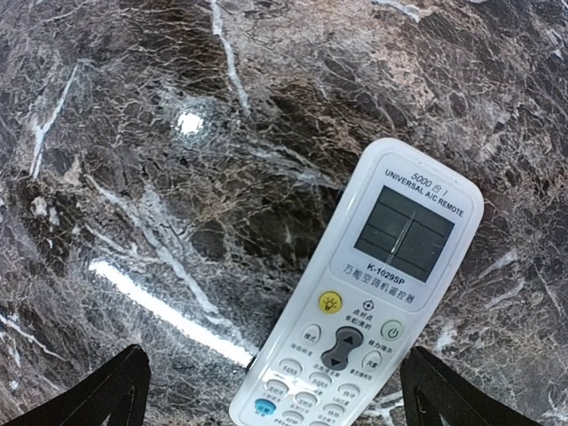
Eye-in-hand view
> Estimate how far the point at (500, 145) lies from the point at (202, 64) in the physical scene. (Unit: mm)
Approx. 136mm
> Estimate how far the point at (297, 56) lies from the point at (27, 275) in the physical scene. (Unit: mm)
Approx. 200mm
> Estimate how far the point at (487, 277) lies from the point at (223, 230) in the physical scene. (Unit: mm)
Approx. 119mm
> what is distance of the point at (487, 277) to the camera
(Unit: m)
Approx. 0.111m
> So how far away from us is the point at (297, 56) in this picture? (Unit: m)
Approx. 0.115m
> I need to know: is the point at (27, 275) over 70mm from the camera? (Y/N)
Y
